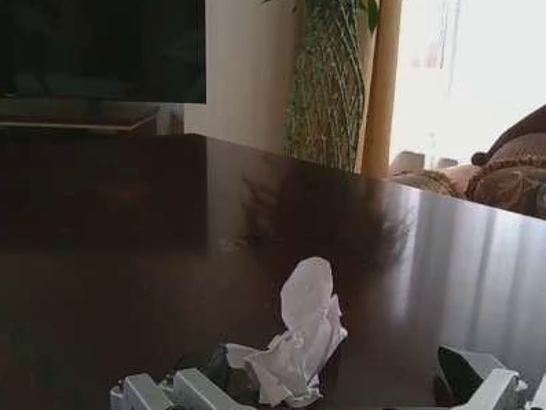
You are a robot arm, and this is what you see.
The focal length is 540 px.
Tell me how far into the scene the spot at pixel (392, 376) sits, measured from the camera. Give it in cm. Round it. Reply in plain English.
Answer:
Around 21 centimetres.
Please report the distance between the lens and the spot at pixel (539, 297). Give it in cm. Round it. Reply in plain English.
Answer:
28 centimetres or so.
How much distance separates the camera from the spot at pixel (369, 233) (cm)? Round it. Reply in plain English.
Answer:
38 centimetres or so.
